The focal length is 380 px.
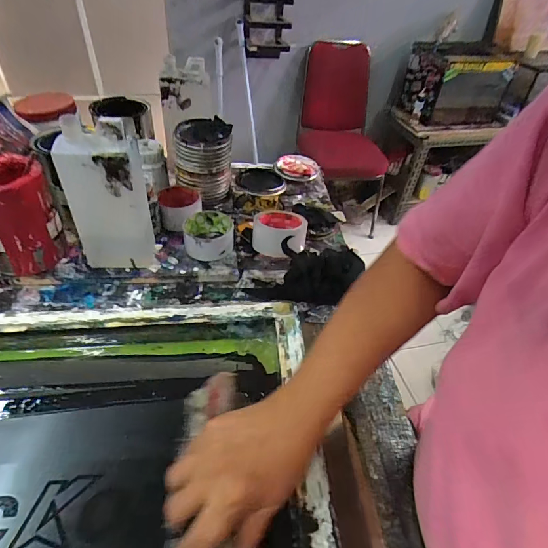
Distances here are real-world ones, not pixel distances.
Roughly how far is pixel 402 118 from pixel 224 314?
181.6 centimetres

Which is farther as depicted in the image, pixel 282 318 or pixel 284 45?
pixel 284 45

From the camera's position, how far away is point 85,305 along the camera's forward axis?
1.817ft

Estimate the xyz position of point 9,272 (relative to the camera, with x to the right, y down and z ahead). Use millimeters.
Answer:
(-399, -2, 569)

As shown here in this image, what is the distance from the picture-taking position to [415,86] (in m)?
1.98

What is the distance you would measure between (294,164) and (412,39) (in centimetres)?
167.2

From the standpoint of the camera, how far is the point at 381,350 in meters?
0.36

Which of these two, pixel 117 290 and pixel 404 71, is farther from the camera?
pixel 404 71

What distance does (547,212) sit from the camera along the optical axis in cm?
21.9

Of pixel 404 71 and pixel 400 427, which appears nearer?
pixel 400 427

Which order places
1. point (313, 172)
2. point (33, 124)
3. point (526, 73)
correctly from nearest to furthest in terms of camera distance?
point (33, 124), point (313, 172), point (526, 73)

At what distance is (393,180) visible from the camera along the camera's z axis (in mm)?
2148

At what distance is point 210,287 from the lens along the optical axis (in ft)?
1.96

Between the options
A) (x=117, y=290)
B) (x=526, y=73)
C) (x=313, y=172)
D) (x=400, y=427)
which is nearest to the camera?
(x=400, y=427)

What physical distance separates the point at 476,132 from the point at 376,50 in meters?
0.70

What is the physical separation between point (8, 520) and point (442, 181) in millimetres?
2323

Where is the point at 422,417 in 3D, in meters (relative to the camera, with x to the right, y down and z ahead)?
(0.208, 0.201, 0.529)

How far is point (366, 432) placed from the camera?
0.45m

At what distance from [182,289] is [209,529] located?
1.191ft

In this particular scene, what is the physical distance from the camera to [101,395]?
449mm

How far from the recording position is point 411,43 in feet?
6.66

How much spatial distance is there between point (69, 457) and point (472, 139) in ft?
7.58

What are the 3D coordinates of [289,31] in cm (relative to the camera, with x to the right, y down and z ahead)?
(7.1, -111.0, 172.8)
